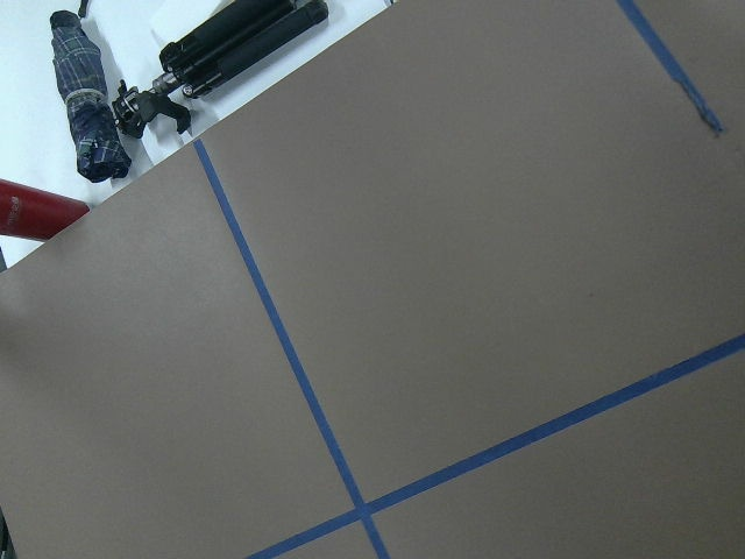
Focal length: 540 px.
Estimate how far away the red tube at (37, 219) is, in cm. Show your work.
Physical size: about 5.7 cm
Endpoints: (32, 239), (45, 193)
Size in pixels = sqrt((45 - 32)^2 + (239 - 193)^2) = 48 px
Distance from the camera = focal length * physical size / size in pixels = 540 * 5.7 / 48 = 64.1 cm
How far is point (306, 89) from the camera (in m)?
0.52
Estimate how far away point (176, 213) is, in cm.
55.7
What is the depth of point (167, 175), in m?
0.56
